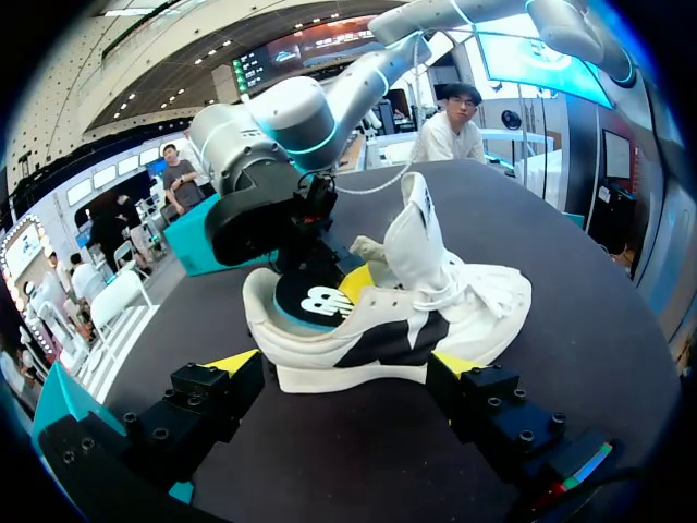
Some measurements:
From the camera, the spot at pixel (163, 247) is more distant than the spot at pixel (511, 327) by 3.684 m.
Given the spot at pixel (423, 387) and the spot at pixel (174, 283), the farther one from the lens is the spot at pixel (174, 283).
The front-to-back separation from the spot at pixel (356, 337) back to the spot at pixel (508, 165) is 2.913 m.
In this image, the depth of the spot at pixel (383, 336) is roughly 0.163 m.
